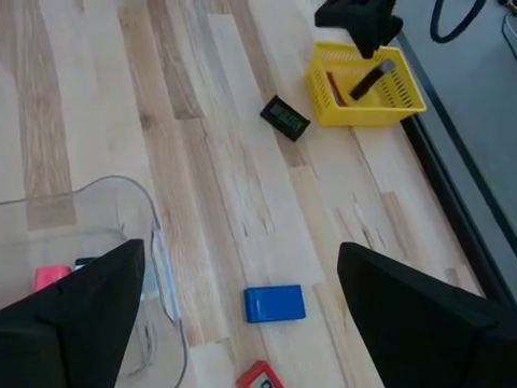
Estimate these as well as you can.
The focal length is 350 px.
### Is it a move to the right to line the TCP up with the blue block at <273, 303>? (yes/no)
yes

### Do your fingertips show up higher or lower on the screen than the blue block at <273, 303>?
higher

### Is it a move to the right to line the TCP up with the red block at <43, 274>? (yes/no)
no

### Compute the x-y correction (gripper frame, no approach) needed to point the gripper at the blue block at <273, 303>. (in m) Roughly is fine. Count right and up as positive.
[0.06, -0.18]

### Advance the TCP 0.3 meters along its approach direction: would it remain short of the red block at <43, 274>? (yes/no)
no

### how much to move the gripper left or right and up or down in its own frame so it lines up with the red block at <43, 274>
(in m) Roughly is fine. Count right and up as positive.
[-0.16, -0.12]

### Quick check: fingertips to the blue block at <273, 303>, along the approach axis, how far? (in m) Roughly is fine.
0.21

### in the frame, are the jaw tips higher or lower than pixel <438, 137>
lower

